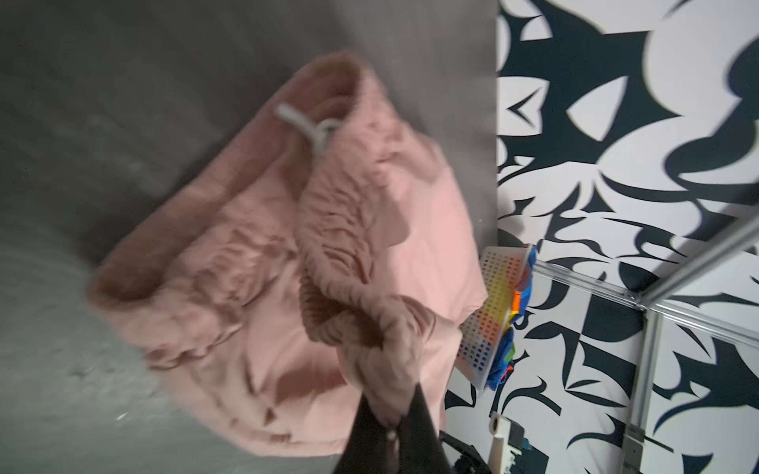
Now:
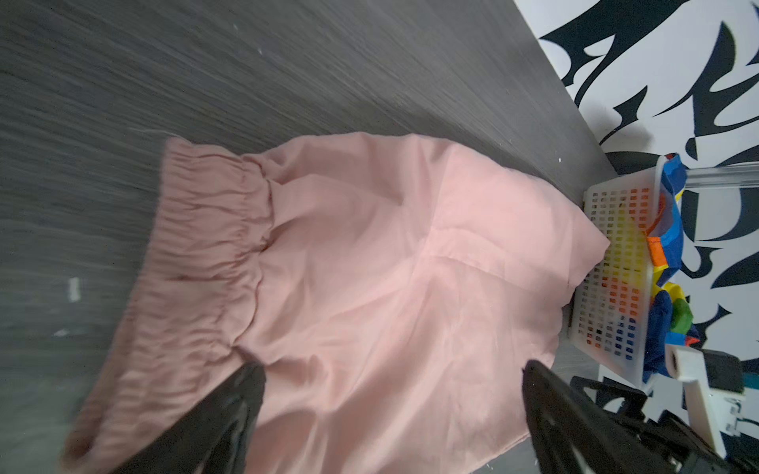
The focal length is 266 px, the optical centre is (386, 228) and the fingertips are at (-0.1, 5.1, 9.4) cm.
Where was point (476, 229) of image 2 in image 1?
[431, 244]
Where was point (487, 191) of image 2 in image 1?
[450, 219]
